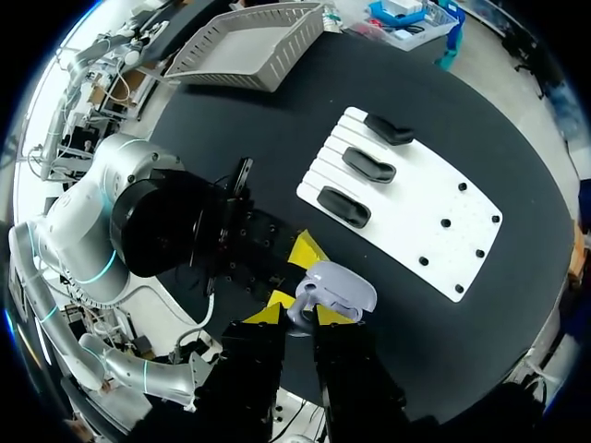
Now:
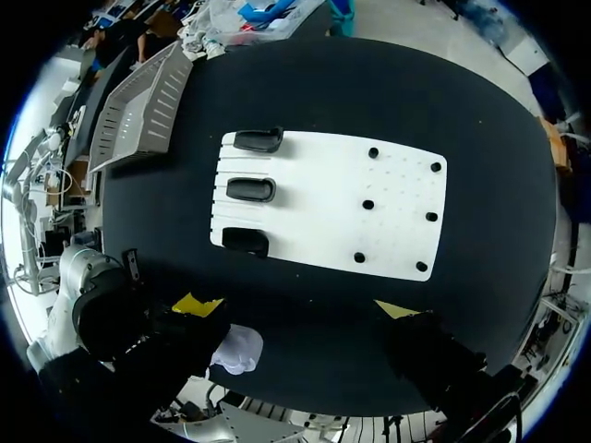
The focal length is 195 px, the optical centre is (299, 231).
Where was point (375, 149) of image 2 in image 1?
[464, 185]
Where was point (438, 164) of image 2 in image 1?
[498, 218]
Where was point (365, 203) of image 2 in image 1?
[444, 221]
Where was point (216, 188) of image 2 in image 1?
[324, 148]
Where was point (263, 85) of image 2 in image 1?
[394, 85]
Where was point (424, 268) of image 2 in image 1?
[460, 290]
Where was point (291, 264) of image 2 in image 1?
[365, 243]
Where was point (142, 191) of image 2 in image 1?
[226, 116]
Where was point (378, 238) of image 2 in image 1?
[440, 252]
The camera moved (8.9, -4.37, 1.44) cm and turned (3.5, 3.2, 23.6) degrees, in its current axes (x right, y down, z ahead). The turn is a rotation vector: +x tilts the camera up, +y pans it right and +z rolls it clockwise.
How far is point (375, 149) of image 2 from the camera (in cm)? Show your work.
In image 1: (464, 185)
Lens distortion: too large to triangulate
Depth ~ 18.9 cm
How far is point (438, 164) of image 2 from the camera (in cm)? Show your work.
In image 1: (498, 218)
Lens distortion: too large to triangulate
Depth ~ 17.6 cm
